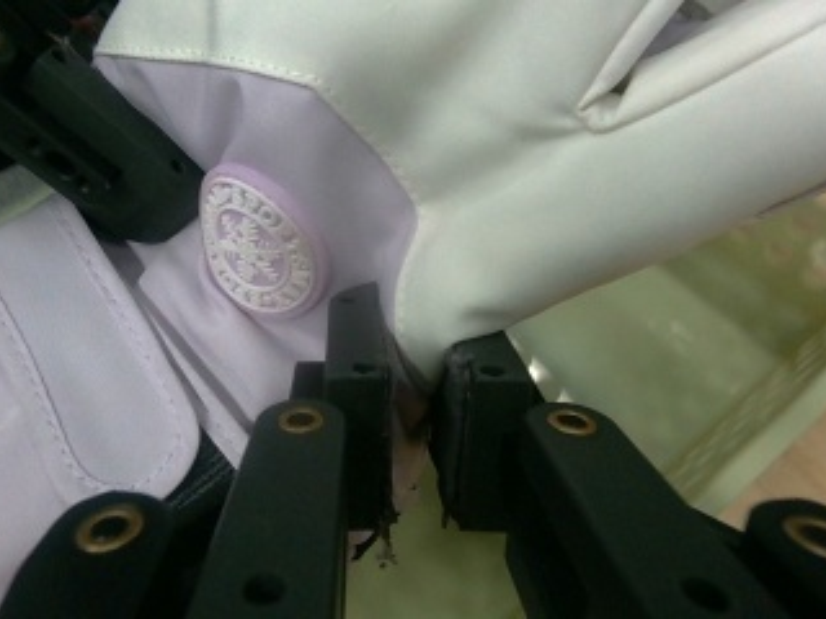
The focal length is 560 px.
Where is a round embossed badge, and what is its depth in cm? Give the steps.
Pixel: (261, 254)
Edges: (261, 176), (261, 313)
Apparent span = 313 - 176 = 137 px
True span: about 2.4 cm
Depth = focal length * true span / apparent span = 560 * 2.4 / 137 = 9.8 cm
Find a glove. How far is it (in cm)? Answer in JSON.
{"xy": [460, 150], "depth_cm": 8.0}
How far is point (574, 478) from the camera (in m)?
0.060
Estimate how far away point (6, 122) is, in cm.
9.7
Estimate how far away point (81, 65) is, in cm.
9.6
